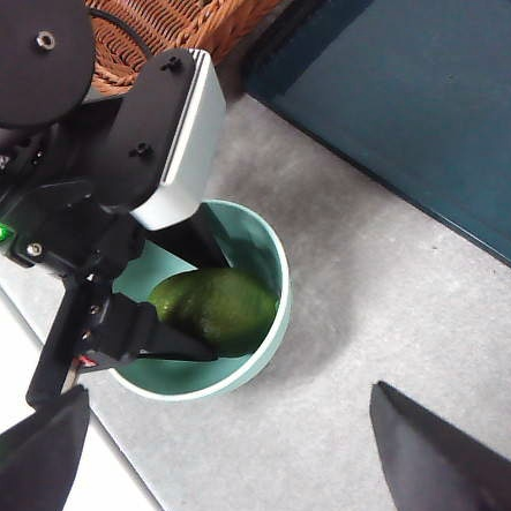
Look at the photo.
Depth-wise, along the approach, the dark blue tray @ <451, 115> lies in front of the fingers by 24.5cm.
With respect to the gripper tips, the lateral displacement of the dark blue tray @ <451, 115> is 14.2cm to the right.
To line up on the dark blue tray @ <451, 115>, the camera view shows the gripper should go up.
